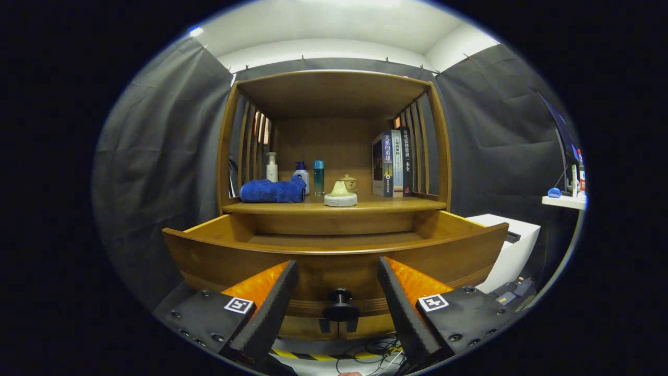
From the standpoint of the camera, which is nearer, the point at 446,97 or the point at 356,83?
the point at 356,83

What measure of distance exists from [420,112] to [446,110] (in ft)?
3.892

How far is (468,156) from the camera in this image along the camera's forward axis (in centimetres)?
108.6

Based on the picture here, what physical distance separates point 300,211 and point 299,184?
13.2cm

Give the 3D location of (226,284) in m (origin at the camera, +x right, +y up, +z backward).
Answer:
(-0.152, -0.141, -0.165)

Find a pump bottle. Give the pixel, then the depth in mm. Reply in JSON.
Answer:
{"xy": [272, 167], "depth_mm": 623}

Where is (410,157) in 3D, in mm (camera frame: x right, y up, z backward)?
(249, 145, -537)

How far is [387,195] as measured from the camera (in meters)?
0.555

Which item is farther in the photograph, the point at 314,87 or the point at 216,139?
the point at 216,139

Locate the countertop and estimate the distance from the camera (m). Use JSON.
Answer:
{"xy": [334, 206], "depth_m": 0.379}

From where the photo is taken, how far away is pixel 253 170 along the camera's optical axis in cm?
53.8

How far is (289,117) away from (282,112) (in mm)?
70

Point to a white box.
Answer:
(514, 245)

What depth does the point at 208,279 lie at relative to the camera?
165mm

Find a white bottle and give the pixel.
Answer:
[301,175]

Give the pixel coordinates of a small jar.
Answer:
[348, 183]

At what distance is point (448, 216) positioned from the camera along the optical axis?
0.322 meters

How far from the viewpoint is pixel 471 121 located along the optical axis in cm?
101.9

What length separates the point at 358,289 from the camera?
165 millimetres

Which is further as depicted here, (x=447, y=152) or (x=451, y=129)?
(x=451, y=129)

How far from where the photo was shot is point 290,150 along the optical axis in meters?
0.709

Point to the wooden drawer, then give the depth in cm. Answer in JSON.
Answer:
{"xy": [334, 256], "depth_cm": 16.1}

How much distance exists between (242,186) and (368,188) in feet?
1.643
